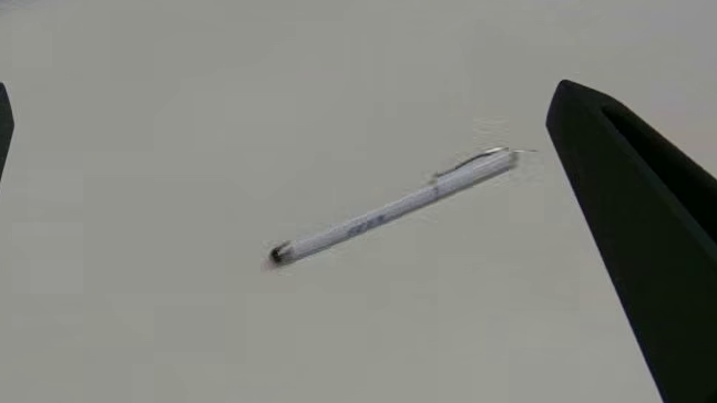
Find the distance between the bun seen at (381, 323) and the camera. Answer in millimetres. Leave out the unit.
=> No bun in this image
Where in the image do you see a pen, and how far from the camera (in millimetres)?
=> (391, 208), 388 millimetres
